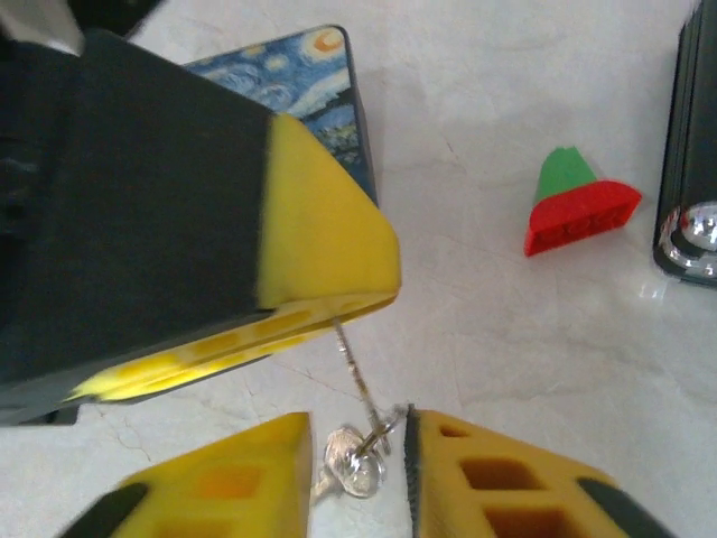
d_depth(the point at (81, 409), the marbled table near (504, 336)) (centimeters): 4
direct distance the point at (564, 398)–the marbled table near (504, 336) (centimeters): 5
lens-to-point at (363, 198) distance (centimeters): 8
camera range to the point at (238, 209) (centimeters): 7
